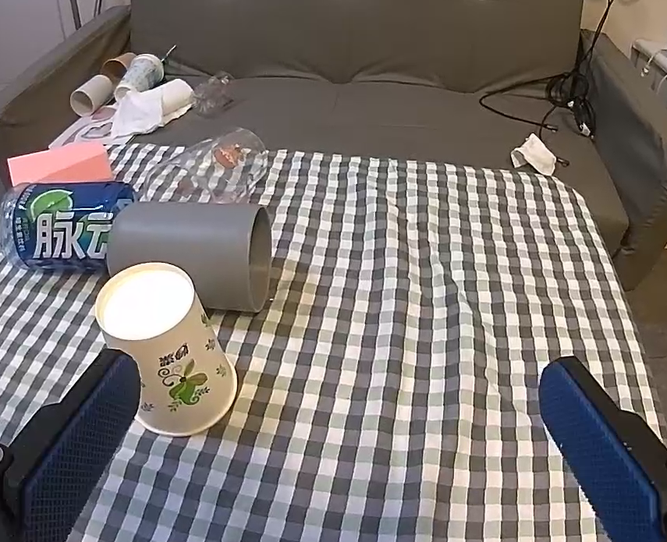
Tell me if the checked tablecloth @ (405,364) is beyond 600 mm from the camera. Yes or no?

No.

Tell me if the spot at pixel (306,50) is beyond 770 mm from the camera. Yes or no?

Yes.

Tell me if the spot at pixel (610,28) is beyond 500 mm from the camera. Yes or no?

Yes.

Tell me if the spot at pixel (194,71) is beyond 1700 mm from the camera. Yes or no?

No.

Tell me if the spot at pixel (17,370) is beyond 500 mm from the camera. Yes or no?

No.

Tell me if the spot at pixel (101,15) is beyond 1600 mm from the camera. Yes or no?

No.

